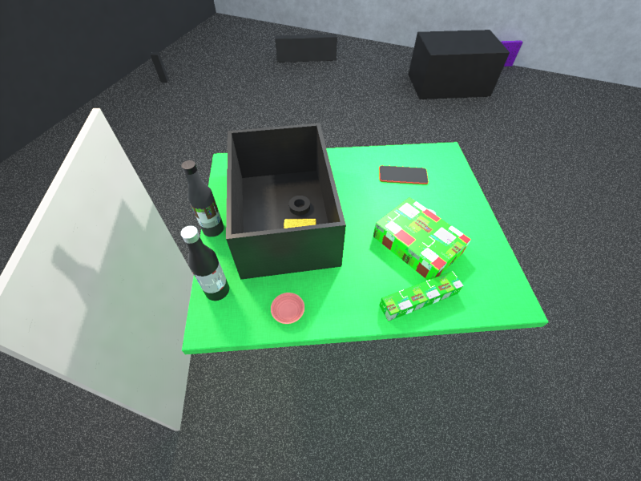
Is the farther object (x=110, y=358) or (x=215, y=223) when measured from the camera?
(x=110, y=358)

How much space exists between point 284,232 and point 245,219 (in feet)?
0.909

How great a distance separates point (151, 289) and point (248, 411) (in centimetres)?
68.7

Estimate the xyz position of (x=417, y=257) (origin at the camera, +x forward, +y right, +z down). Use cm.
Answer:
(84.3, 24.0, 4.2)

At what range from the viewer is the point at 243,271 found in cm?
83.5

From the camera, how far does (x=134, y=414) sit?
1492 millimetres

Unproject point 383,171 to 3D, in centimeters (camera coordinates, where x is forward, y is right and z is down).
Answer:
(109.5, 20.1, -22.2)

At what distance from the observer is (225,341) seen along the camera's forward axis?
0.768 meters

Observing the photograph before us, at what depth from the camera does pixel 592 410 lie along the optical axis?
1514mm

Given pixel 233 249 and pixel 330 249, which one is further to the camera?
pixel 330 249

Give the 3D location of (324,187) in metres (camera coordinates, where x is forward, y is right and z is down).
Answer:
(0.970, 0.010, -0.149)

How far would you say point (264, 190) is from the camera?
1048 millimetres

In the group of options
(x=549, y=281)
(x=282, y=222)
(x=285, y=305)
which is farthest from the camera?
(x=549, y=281)

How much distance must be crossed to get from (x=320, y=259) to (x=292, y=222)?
0.507 feet

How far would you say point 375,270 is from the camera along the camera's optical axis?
0.881 metres

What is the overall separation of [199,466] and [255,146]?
1.281 meters

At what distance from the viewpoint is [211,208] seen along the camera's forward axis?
0.867 meters

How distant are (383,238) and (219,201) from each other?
49.4 cm

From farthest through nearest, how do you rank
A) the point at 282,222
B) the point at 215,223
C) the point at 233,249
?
1. the point at 282,222
2. the point at 215,223
3. the point at 233,249

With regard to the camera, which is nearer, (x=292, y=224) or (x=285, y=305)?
(x=285, y=305)

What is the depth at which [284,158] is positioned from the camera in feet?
3.423

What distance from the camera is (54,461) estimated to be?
138.8 cm

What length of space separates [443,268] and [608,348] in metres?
1.460
